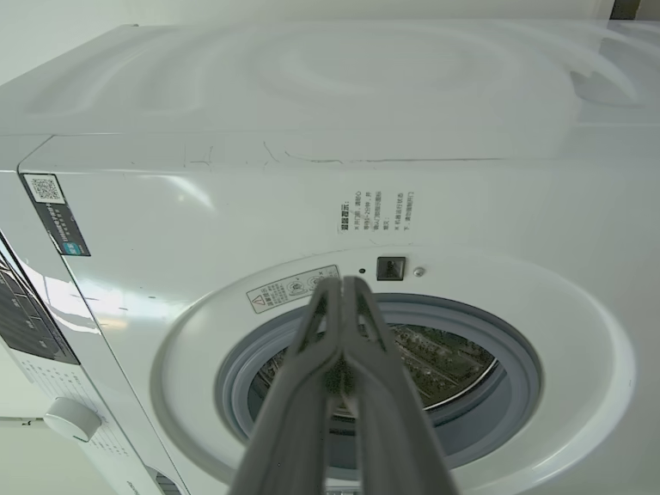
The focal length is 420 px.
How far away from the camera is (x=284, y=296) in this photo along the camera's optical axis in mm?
357

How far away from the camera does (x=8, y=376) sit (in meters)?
1.26

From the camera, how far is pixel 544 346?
15.45 inches

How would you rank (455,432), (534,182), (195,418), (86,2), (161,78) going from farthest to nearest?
(86,2), (455,432), (195,418), (161,78), (534,182)

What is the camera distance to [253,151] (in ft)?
0.91

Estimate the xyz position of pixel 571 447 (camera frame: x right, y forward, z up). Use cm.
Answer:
(28.8, 48.8, -23.9)

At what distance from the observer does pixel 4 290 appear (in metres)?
0.35

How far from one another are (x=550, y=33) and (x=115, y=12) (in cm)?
69.9

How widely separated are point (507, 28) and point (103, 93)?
0.54 metres

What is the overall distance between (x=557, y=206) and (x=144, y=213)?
0.27m

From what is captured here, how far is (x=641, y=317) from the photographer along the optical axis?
1.106 feet

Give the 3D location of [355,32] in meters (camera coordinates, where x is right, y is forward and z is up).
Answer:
(0.034, 0.580, 0.289)

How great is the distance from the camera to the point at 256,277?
34.2 centimetres

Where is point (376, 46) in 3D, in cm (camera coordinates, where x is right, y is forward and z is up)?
(5.5, 51.2, 23.8)

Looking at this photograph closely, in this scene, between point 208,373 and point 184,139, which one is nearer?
point 184,139

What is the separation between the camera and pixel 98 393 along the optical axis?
42.4cm

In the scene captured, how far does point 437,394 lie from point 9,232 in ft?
1.78

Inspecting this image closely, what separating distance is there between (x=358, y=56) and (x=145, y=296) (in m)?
0.34

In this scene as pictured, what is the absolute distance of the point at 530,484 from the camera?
1.725ft

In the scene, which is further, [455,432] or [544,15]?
[544,15]

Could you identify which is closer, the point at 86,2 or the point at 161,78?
the point at 161,78

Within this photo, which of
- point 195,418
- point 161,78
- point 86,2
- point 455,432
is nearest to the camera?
point 161,78

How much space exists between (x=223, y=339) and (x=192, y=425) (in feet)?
0.53
